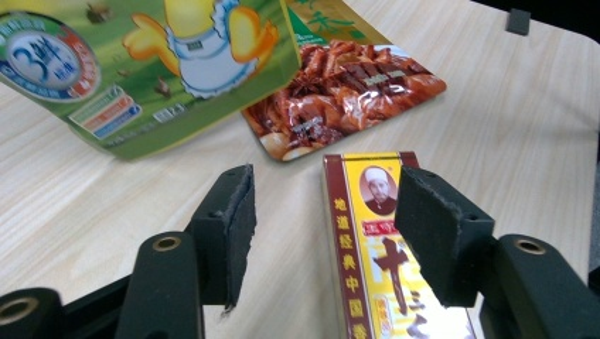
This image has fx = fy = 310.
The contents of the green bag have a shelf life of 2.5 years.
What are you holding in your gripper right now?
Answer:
Your question assumes I have something, but my gripper is open and doesn't appear to be holding anything.
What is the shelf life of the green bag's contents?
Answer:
2.5 years
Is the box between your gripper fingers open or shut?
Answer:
It looks shut
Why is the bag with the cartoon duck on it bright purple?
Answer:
The bag with the cartoon duck is green, not purple.
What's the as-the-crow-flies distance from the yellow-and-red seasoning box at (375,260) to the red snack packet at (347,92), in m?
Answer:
0.135
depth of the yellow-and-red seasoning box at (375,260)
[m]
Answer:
0.155
